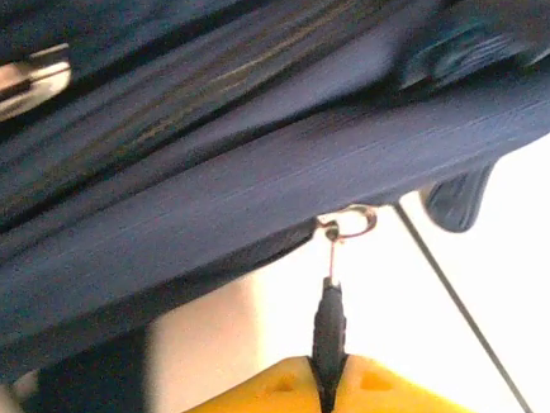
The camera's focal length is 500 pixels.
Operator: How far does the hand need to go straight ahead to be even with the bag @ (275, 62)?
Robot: 13 mm
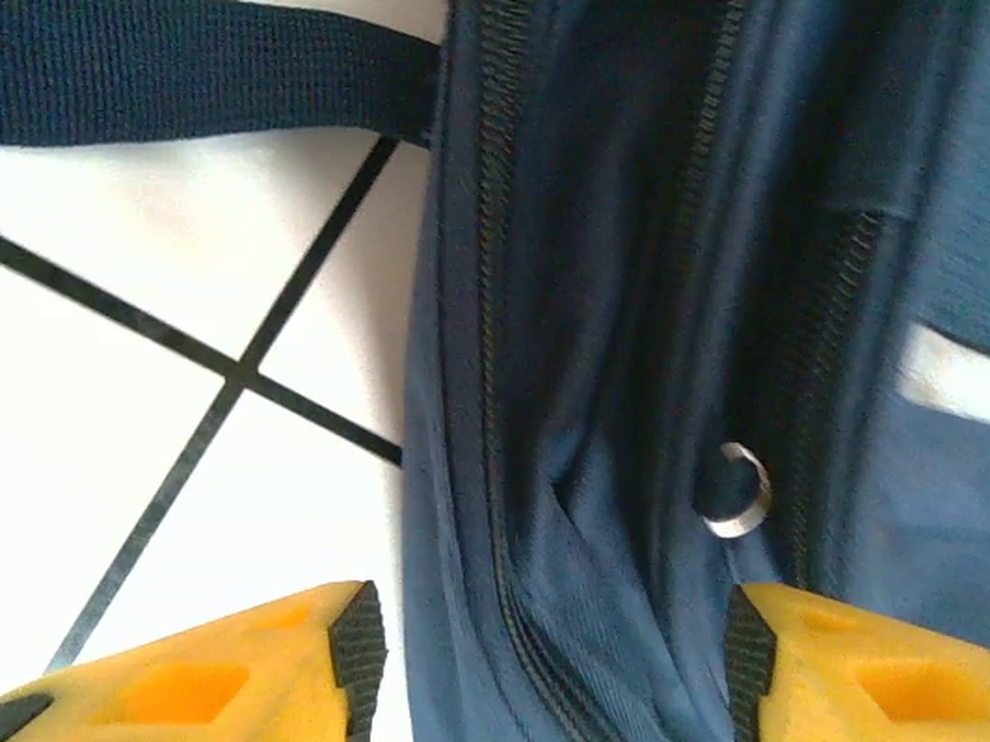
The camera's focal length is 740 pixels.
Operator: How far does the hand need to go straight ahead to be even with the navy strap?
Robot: 46 mm
